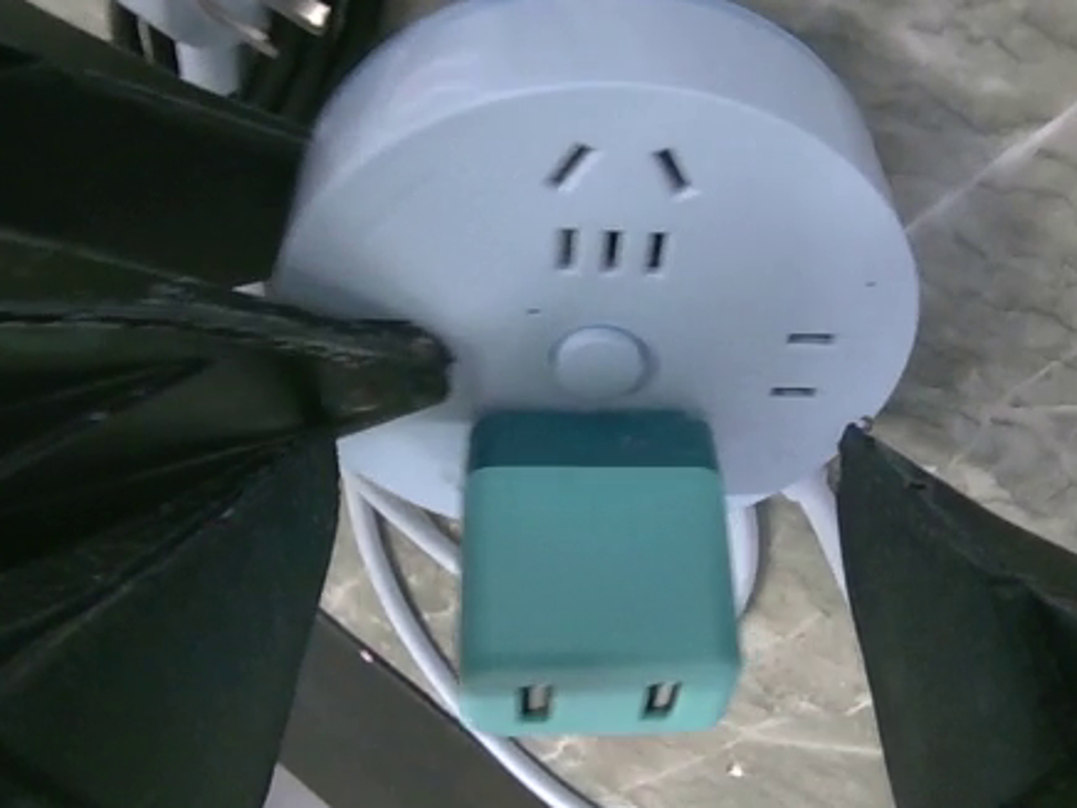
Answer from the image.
> I'm curious how wide the plug seen at (x=601, y=631) is. Give it in cm. Number only.
3.8
